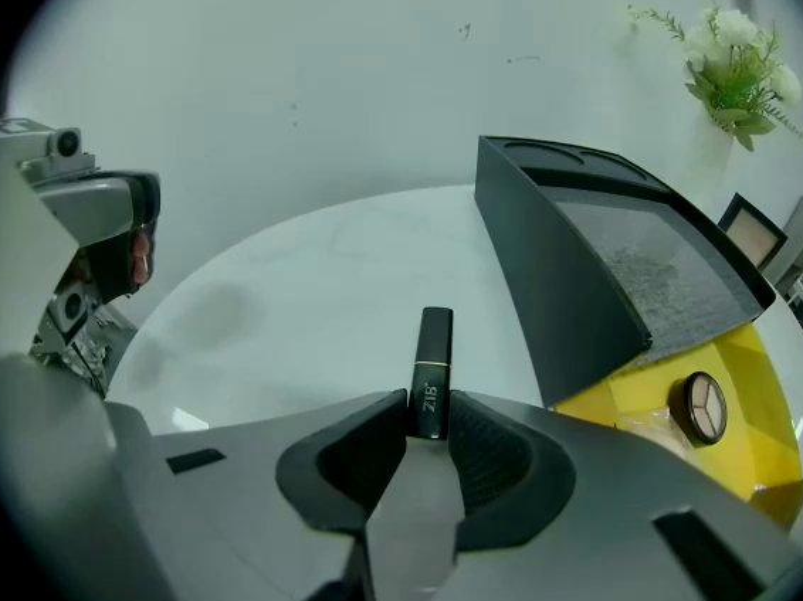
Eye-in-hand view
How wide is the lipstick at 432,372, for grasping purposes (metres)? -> 0.019m
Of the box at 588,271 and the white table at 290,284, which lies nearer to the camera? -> The box
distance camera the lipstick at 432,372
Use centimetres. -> 11.0cm
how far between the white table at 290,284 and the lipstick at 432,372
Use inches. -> 6.3in
